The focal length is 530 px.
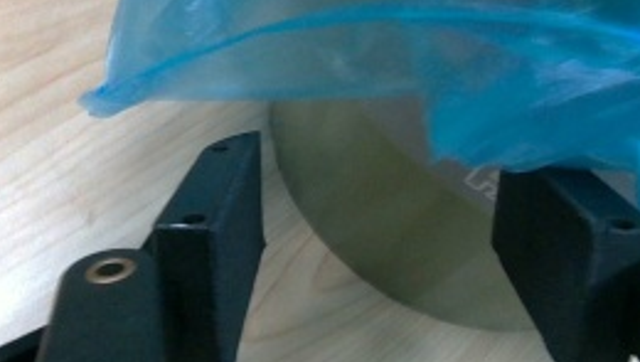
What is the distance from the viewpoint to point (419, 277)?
16.3cm

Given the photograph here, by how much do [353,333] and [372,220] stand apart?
0.041 metres

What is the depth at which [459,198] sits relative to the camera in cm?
11.5

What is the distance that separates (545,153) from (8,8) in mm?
206

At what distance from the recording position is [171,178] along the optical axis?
184mm

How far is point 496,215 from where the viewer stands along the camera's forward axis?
110 millimetres

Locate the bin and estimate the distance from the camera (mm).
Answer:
(390, 222), 151 mm

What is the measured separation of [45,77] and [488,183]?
163 millimetres

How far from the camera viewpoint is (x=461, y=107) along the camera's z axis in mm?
86

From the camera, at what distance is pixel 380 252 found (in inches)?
6.50

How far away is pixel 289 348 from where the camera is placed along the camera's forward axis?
16.5 centimetres

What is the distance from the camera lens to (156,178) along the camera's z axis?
0.600 ft

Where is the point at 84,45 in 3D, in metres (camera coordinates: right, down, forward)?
(-0.090, -0.052, 0.204)

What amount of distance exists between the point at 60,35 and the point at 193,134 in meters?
0.067

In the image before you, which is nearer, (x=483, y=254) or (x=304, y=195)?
(x=483, y=254)

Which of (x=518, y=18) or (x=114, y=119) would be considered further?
(x=114, y=119)

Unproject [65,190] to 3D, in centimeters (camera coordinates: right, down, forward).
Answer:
(-8.2, 0.3, 17.3)

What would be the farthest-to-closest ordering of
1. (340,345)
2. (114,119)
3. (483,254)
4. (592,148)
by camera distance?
(114,119)
(340,345)
(483,254)
(592,148)
